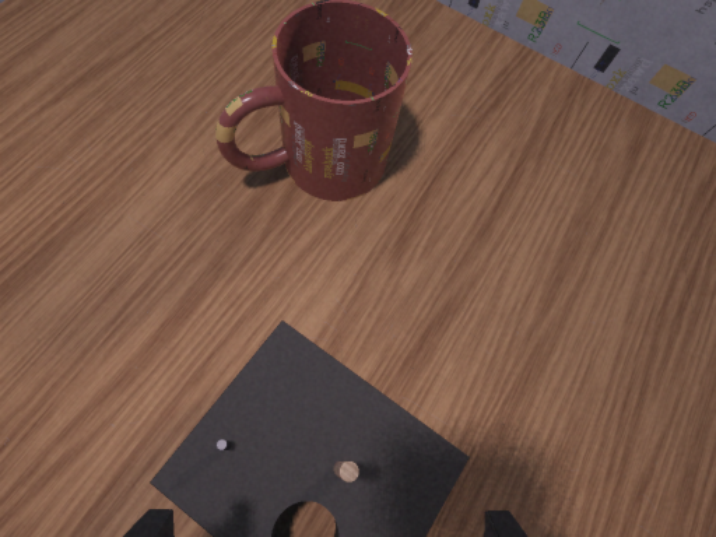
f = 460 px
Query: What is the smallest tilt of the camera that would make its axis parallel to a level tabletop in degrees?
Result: roughly 67 deg
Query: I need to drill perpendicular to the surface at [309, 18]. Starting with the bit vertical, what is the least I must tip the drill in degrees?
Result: roughly 90 deg
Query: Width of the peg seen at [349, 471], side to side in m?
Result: roughly 0.006 meters
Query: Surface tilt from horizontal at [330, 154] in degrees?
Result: roughly 90 deg
